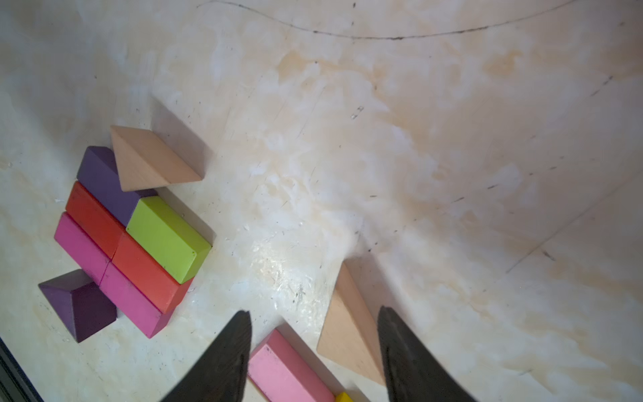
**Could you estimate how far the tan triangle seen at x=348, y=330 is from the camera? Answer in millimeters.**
130

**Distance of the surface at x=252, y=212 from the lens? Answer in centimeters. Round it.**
16

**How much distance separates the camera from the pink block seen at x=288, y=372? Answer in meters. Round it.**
0.15

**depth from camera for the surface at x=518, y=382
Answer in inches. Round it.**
5

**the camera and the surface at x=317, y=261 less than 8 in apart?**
yes

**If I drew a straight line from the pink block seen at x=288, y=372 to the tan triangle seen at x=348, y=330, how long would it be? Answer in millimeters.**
55

